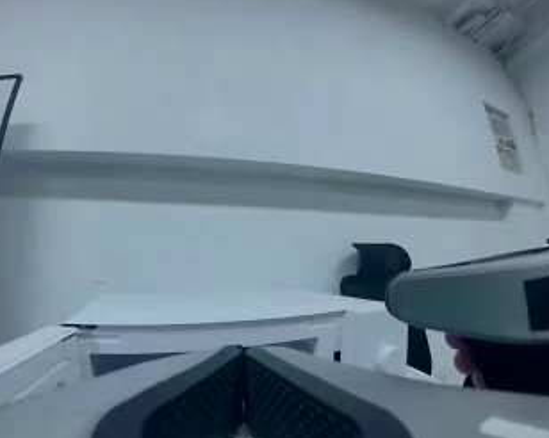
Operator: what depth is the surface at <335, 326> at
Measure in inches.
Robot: Around 14.3 inches
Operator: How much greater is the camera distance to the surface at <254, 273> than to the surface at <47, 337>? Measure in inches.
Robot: Around 38.6 inches
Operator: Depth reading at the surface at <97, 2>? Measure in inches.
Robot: Around 38.3 inches
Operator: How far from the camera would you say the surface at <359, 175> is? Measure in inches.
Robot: Around 51.2 inches
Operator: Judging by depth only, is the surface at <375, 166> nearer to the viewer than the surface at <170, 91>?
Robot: Nope
